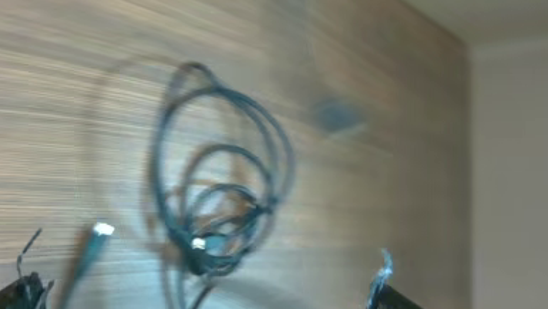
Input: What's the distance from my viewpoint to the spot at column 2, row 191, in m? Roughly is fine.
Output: Estimated at 0.30 m.
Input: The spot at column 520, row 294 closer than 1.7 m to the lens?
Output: Yes
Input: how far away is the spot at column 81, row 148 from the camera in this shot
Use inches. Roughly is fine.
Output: Maybe 14 in.
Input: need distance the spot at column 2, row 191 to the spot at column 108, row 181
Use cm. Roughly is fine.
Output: Somewhere around 8 cm.
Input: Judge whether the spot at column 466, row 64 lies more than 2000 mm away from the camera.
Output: No
